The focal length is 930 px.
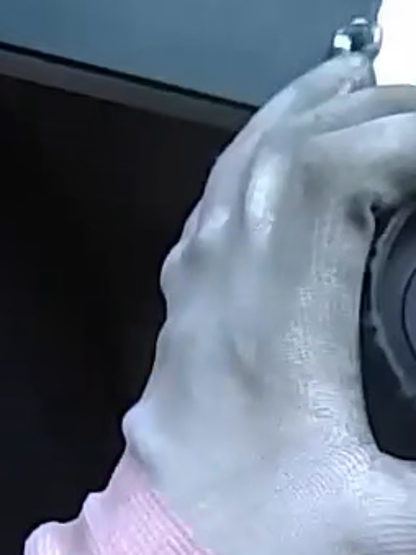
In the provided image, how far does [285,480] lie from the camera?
0.21 m

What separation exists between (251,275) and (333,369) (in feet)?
0.09

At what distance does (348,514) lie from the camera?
0.21 metres

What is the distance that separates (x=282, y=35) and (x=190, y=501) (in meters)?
0.14

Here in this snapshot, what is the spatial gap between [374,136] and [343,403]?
0.191ft

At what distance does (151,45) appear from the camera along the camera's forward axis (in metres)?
0.28

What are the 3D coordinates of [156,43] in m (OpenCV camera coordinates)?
(-0.015, -0.068, 0.276)

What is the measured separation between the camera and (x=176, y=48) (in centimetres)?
27.7

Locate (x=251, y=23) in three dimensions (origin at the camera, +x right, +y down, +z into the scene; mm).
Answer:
(12, -73, 278)

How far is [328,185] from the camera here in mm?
200

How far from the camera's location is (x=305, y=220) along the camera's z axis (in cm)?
20.3

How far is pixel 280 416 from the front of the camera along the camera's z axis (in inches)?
8.19

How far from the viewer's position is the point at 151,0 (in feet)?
0.91

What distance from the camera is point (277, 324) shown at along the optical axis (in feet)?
0.67

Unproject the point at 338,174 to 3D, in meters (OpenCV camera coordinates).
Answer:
(0.027, -0.021, 0.199)
